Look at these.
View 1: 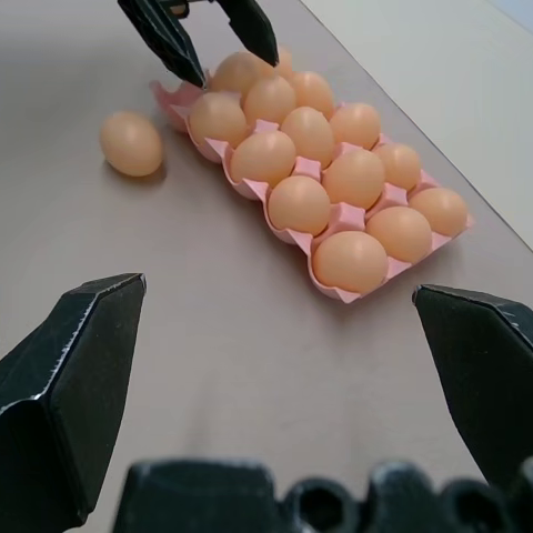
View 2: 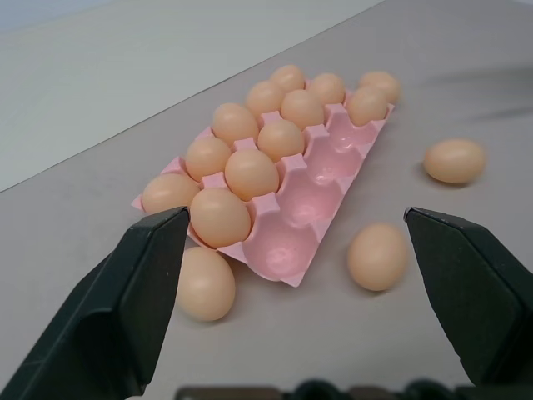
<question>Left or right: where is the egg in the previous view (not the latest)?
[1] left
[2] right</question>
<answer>[1]</answer>
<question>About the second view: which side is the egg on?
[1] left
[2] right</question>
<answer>[2]</answer>
